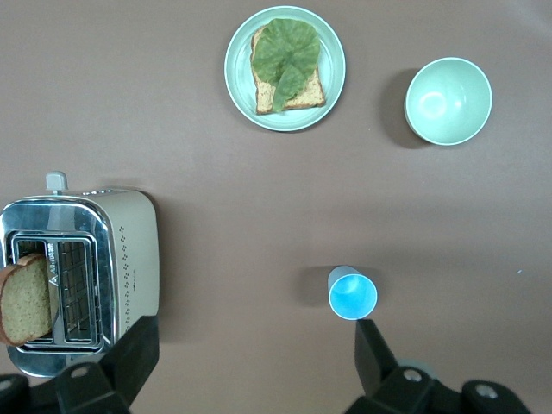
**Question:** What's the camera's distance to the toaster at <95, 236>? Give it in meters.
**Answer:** 0.429

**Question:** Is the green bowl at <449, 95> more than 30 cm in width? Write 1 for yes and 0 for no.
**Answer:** 0

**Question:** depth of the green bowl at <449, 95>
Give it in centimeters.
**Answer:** 55.8

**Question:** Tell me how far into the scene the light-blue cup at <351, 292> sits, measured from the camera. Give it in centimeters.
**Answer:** 58.6

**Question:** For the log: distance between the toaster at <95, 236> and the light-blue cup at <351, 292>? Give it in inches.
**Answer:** 16.2

